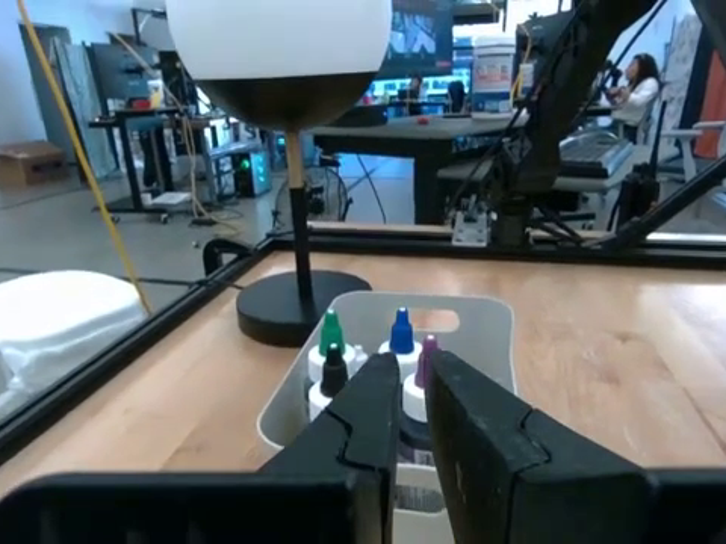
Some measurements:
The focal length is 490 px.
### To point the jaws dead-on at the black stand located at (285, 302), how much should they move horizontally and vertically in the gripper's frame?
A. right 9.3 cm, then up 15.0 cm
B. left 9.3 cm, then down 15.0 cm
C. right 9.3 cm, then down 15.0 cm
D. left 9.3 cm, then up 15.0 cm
B

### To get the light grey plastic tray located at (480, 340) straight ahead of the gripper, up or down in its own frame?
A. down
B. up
A

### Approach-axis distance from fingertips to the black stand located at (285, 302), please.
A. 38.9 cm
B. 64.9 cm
A

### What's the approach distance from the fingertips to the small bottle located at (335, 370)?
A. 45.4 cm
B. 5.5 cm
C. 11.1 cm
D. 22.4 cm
C

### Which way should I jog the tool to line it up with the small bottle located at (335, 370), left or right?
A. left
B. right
A

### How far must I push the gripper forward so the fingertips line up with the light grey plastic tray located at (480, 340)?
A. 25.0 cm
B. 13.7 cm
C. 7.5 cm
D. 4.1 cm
A

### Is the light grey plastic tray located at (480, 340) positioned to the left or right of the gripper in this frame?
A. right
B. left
A

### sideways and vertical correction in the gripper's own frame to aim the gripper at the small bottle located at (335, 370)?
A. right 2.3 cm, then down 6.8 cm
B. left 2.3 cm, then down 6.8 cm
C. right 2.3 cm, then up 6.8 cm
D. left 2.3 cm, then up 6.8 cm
B

